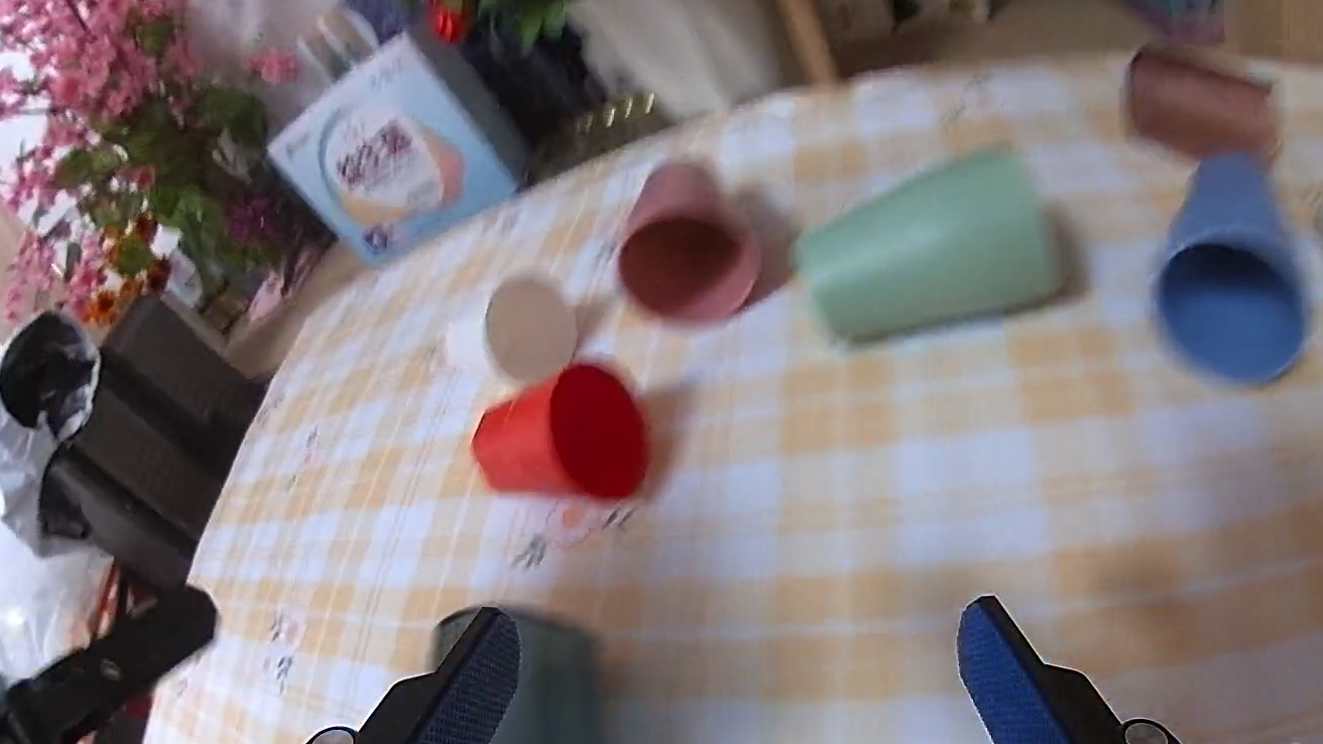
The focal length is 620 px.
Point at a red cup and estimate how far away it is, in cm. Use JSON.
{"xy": [568, 435], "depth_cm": 25.4}
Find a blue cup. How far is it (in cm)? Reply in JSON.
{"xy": [1231, 268], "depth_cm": 20.1}
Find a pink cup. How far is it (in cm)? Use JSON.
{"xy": [688, 244], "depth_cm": 34.2}
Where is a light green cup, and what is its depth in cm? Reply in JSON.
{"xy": [931, 244], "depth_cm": 23.2}
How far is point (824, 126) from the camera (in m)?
0.407
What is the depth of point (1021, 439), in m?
0.229
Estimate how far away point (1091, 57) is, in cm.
36.2
